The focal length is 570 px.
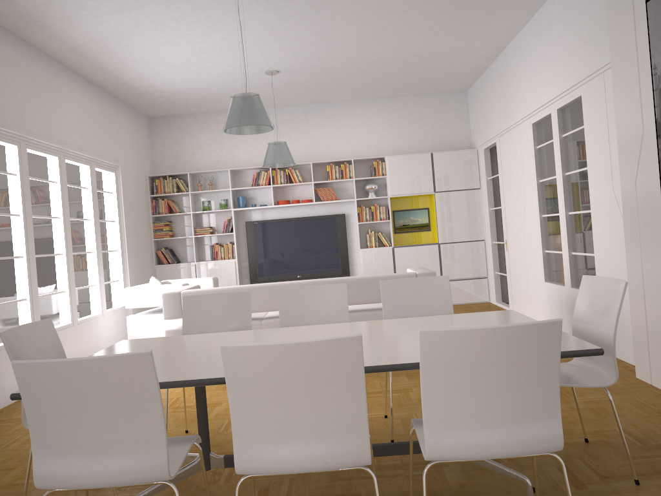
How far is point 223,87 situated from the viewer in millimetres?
8171

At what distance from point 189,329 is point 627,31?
3729 millimetres

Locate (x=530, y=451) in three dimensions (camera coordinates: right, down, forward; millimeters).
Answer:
(676, 730, 1937)

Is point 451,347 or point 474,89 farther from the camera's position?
point 474,89

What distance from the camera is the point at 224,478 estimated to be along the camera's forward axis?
3094mm

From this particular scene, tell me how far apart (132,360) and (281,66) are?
6088 mm

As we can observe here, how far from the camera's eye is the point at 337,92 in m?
8.99

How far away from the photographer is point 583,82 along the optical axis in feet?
17.0

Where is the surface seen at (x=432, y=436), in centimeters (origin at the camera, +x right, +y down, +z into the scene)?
(35, 69, 196)

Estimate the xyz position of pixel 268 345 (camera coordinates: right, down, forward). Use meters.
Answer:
(-0.20, 0.35, 1.86)

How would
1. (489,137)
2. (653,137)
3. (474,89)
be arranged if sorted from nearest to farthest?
(653,137)
(489,137)
(474,89)

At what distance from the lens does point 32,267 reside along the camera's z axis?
18.5 feet

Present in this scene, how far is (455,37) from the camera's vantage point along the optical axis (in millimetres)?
6802

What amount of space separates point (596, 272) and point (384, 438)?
2916 mm

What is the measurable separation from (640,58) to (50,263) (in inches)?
226

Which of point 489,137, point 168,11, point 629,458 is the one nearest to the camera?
point 629,458

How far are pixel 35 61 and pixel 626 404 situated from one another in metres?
6.26

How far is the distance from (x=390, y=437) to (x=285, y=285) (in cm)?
222

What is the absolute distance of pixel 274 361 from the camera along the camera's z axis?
1881 millimetres

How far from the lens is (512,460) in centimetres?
303

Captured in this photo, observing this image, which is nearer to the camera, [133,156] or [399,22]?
[399,22]

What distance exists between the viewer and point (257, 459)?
6.41 ft

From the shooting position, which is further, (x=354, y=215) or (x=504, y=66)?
(x=354, y=215)
